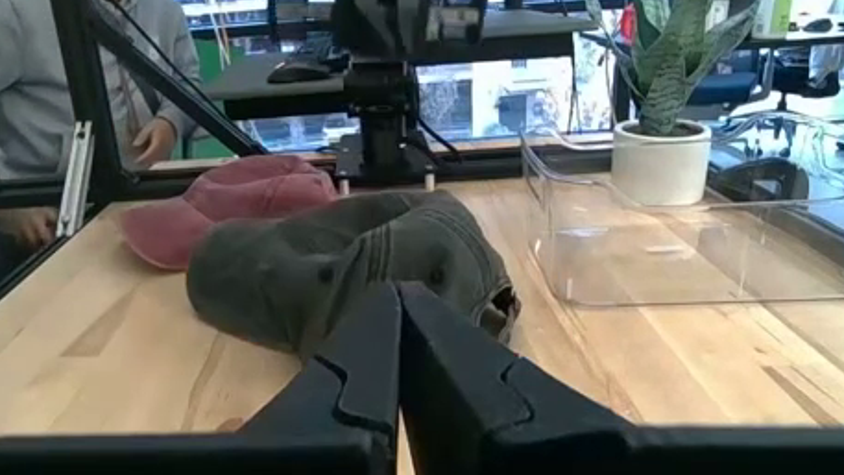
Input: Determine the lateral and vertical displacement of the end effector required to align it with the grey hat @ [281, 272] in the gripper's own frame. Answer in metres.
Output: 0.056 metres left, 0.137 metres down
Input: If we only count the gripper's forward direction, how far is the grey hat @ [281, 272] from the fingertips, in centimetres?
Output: Approximately 28.1 centimetres
